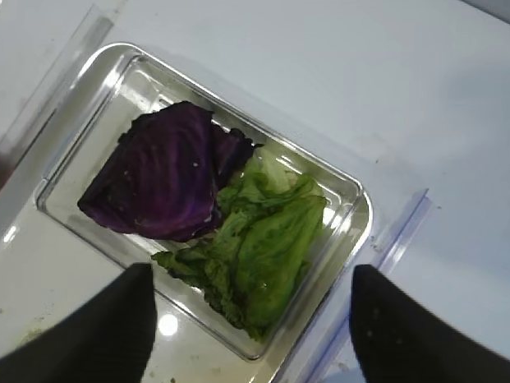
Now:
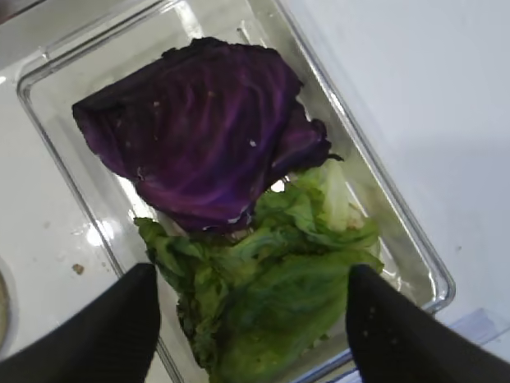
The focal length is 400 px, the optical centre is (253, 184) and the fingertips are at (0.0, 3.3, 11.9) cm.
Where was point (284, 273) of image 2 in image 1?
[256, 235]
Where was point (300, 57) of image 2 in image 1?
[203, 97]
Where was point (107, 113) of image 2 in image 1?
[100, 196]
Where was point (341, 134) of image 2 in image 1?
[253, 131]
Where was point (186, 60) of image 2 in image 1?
[133, 136]
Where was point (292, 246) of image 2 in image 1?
[256, 216]
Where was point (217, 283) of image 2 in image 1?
[219, 266]
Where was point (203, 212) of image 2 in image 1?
[186, 224]
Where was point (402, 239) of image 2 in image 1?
[330, 176]
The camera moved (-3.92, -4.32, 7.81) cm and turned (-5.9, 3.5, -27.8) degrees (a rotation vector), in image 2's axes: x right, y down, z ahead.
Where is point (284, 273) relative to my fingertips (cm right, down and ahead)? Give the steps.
In image 1: (256, 235)
Lens distortion: small
With the camera's turn undone = (256, 235) rotated by (5.9, -3.5, 27.8) degrees = (218, 185)
Parallax in y = 185 - 273 = -88 px
Pixels from centre = 185 - 184 = 1 px
Depth = (focal length * move down - pixels from centre * move ahead) / parallax = (400 * (-4.32) - 1 * 7.81) / (-88) = (-1728 - 7.81) / (-88) = -1735.81 / (-88) = 19.7 cm
Right of the camera = (x - centre x) * depth / focal length = (284 - 253) * 19.7 / 400 = 1.5 cm
Down from the camera = (y - centre y) * depth / focal length = (273 - 184) * 19.7 / 400 = 4.4 cm
Offset = (right, down, depth) - fingertips = (1.5, 4.4, 19.7) - (0.0, 3.3, 11.9) = (1.5, 1.1, 7.8) cm
Would closing now pinch that exact spot? no
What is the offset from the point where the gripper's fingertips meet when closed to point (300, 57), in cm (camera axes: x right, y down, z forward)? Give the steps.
In image 1: (203, 97)
Lens distortion: small
With the camera's turn undone = (203, 97) rotated by (5.9, -3.5, 27.8) degrees = (235, 34)
Parallax in x = 235 - 300 = -65 px
Pixels from centre = 235 - 253 = -18 px
Depth = (focal length * move right - pixels from centre * move ahead) / parallax = (400 * (-3.92) - (-18) * 7.81) / (-65) = (-1568 - (-140.58)) / (-65) = -1427.42 / (-65) = 22.0 cm
Right of the camera = (x - centre x) * depth / focal length = (300 - 253) * 22.0 / 400 = 2.6 cm
Down from the camera = (y - centre y) * depth / focal length = (57 - 184) * 22.0 / 400 = -7.0 cm
Offset = (right, down, depth) - fingertips = (2.6, -7.0, 22.0) - (0.0, 3.3, 11.9) = (2.6, -10.3, 10.1) cm
Would closing now pinch that exact spot? no
